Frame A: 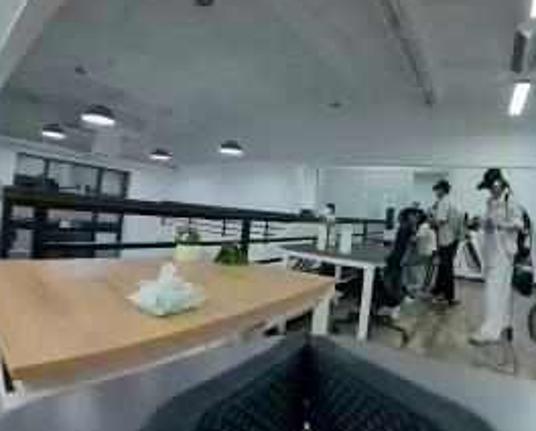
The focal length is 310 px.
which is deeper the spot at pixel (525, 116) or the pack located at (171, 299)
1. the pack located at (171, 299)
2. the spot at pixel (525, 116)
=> 2
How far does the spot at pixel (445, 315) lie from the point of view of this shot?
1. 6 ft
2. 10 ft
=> 2
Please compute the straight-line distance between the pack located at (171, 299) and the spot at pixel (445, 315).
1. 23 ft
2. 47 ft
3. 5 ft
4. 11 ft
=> 4
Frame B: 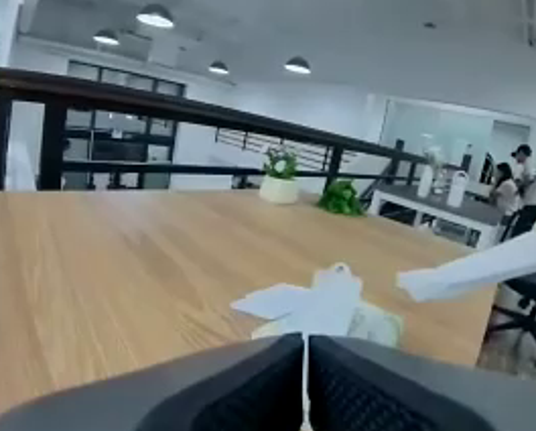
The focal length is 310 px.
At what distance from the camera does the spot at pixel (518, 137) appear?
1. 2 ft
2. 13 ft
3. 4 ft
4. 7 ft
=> 2
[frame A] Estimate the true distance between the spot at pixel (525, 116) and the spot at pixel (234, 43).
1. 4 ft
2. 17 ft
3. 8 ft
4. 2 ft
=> 2
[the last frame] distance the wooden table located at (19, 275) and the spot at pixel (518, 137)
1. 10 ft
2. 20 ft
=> 2
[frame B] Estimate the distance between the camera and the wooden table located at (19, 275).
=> 1 ft
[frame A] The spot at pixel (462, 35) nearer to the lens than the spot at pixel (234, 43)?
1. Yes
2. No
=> 1
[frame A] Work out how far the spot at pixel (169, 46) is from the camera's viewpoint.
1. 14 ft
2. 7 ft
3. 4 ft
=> 1
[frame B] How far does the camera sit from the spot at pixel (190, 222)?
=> 2 ft
